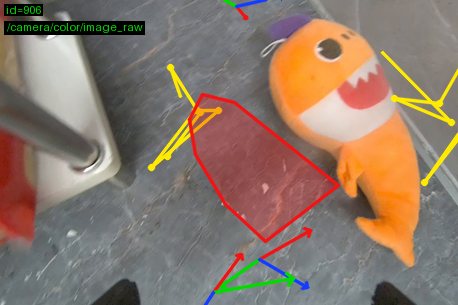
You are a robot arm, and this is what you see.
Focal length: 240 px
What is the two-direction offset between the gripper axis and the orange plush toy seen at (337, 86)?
7 centimeters right, 4 centimeters up.
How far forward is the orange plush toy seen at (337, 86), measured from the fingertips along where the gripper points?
15 centimeters.
